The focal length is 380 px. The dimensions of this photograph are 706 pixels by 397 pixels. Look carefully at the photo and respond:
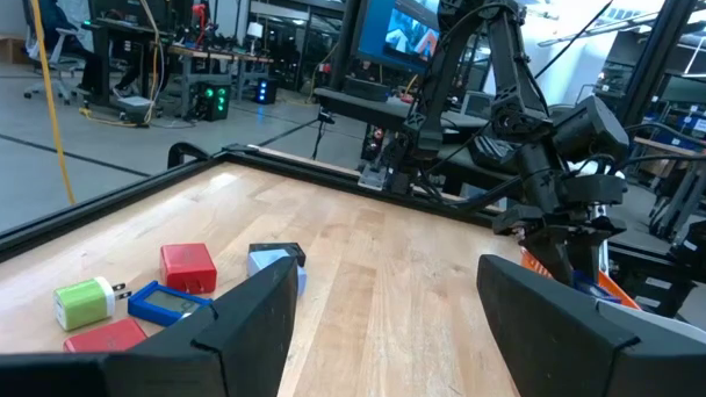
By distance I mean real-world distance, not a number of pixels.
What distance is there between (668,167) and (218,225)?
5067 millimetres

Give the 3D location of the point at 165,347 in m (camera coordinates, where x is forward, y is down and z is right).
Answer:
(0.058, 0.023, -0.029)

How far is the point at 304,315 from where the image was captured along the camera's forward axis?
0.377m

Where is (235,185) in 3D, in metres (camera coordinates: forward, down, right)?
(0.671, -0.024, -0.211)

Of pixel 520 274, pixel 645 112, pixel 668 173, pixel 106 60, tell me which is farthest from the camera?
pixel 668 173

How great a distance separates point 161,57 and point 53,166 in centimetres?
157.8

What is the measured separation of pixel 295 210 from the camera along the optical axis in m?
0.622

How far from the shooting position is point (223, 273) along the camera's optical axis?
41.4cm

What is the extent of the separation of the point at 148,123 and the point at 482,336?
4.184 m

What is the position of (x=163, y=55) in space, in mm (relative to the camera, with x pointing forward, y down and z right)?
(3605, -1381, -1832)

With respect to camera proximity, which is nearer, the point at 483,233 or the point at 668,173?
the point at 483,233

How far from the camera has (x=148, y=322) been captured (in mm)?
319

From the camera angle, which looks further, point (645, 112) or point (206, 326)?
point (645, 112)

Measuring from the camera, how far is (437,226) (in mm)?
695

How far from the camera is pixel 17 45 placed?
4611mm

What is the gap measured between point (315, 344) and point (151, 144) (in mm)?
3582

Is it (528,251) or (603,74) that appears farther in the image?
(603,74)

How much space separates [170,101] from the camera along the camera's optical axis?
437.9 cm

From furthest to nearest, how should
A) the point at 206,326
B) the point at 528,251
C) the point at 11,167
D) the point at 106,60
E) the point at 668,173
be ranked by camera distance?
the point at 668,173 > the point at 106,60 > the point at 11,167 > the point at 528,251 > the point at 206,326

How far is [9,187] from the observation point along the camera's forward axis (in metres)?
2.148

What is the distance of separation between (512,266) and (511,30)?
57.7 cm

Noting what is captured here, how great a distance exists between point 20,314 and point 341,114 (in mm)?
1007

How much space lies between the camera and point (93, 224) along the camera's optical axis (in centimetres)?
44.7
